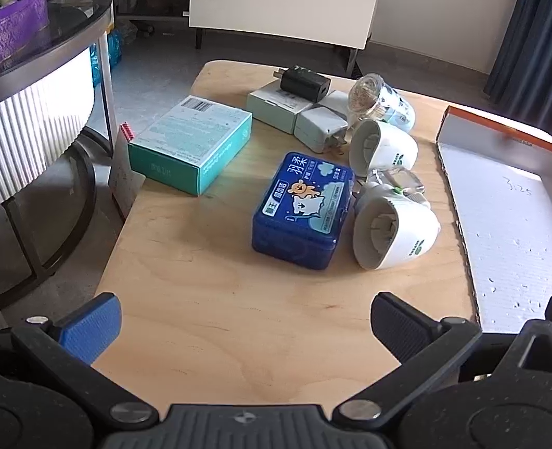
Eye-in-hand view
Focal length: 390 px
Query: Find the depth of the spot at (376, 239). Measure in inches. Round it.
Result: ~11 in
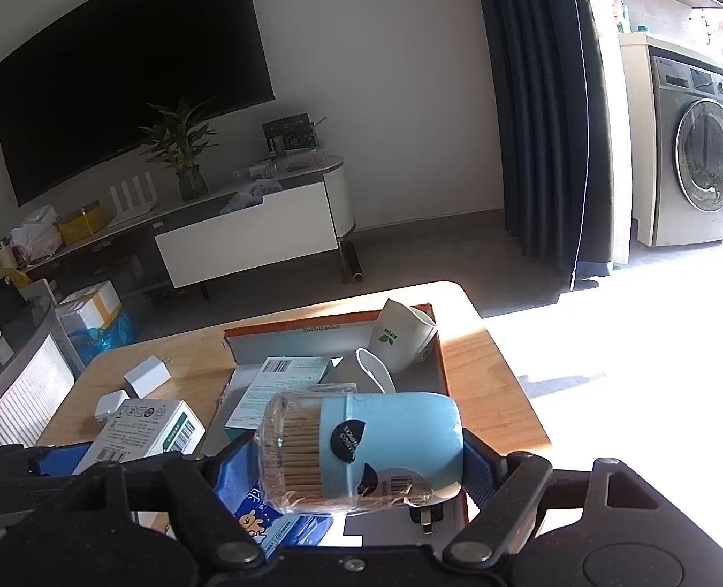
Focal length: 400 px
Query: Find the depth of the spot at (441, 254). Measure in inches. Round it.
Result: ~61 in
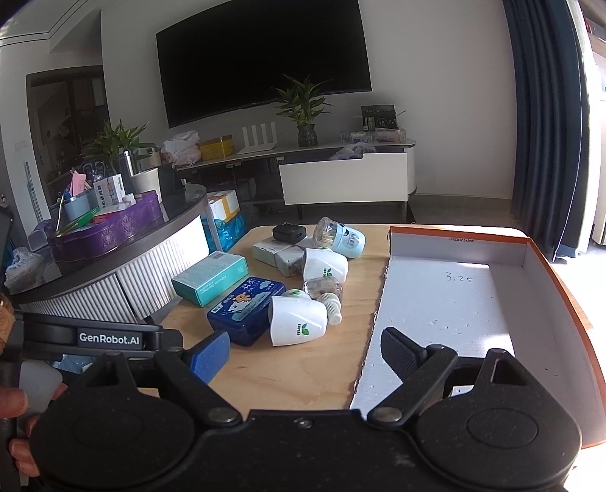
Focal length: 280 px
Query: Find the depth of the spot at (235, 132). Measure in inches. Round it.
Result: ~65 in
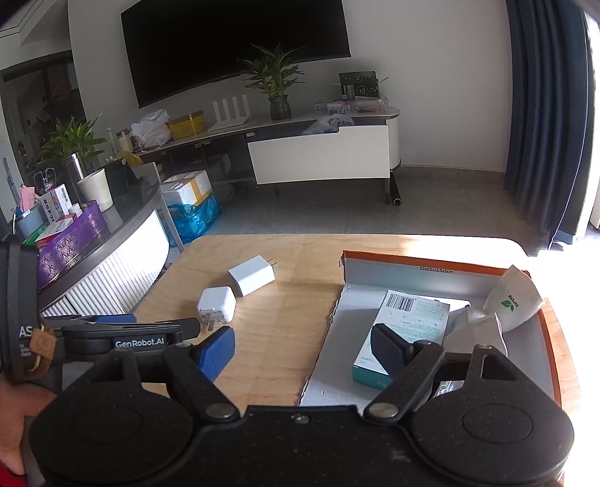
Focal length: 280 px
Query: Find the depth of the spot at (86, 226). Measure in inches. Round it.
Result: ~18 in
